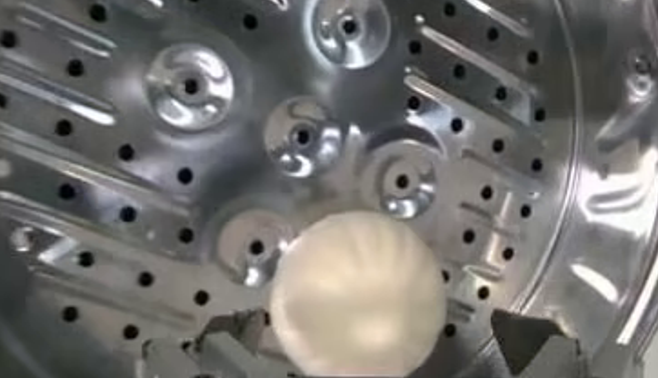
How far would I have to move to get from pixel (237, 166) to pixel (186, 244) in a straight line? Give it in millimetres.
39 mm
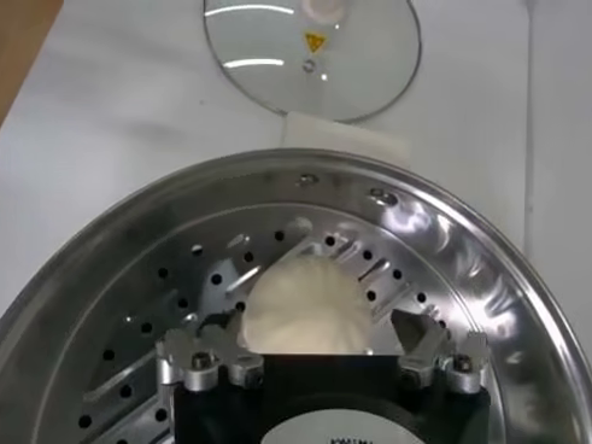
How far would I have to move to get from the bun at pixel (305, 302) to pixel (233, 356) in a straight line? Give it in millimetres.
64 mm
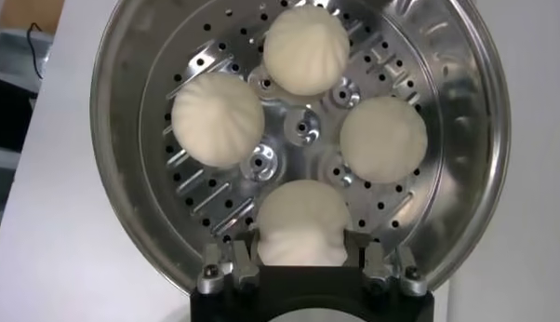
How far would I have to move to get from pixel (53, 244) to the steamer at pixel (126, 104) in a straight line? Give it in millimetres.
269 mm
